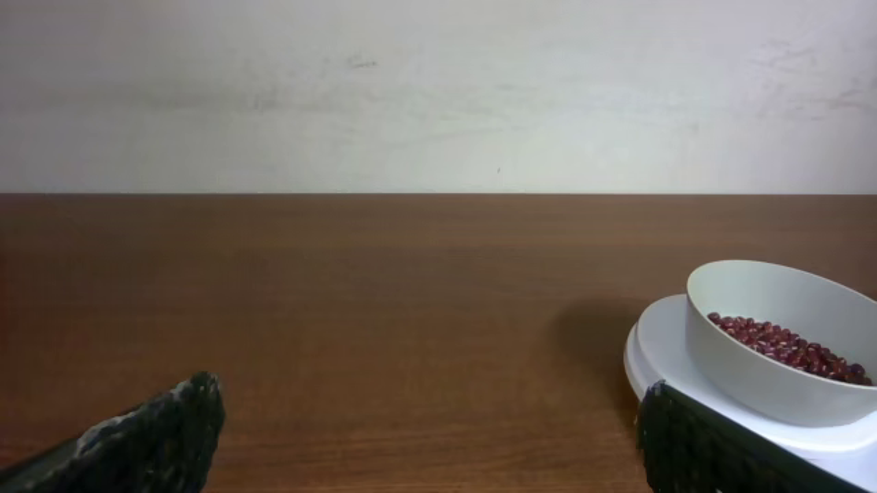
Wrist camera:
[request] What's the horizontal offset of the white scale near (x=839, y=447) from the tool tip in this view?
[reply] right: 22.7 cm
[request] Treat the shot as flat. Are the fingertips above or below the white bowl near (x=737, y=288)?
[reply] below
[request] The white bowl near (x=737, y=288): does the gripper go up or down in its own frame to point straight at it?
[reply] down
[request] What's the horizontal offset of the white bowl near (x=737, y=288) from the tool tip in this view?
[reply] right: 21.9 cm
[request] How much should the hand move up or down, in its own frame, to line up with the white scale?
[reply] down: 13.9 cm
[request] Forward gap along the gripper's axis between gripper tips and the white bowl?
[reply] ~20.7 cm
